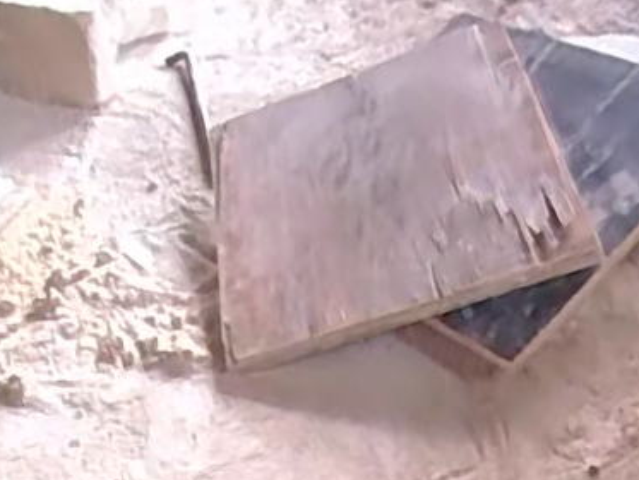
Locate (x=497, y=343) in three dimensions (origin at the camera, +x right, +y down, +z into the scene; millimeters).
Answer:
(114, 67, 650)

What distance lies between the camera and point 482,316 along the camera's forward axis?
652mm

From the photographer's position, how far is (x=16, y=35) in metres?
0.890

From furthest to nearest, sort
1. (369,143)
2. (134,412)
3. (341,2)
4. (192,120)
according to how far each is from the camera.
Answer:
(341,2), (192,120), (369,143), (134,412)

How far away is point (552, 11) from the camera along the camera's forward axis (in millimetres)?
1069

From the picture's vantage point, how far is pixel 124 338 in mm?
684

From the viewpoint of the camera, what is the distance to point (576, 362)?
663 millimetres

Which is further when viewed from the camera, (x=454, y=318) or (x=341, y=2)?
(x=341, y=2)

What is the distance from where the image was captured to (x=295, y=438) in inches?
24.37

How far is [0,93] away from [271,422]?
44.2 centimetres

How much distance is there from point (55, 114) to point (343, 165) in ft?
1.046

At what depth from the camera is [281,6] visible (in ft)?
3.672

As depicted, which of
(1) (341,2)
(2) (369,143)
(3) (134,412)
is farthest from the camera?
(1) (341,2)

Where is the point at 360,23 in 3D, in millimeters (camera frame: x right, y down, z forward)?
(43, -232, 1082)

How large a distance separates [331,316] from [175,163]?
269mm

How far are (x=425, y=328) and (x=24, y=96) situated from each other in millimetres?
465

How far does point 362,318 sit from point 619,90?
259mm

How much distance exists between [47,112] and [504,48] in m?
0.416

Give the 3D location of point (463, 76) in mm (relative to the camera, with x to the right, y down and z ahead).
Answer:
(107, -123, 766)

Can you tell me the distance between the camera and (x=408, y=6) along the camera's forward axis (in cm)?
111.1

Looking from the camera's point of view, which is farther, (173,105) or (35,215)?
(173,105)

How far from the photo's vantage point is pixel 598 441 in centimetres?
60.9

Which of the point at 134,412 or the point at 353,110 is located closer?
the point at 134,412
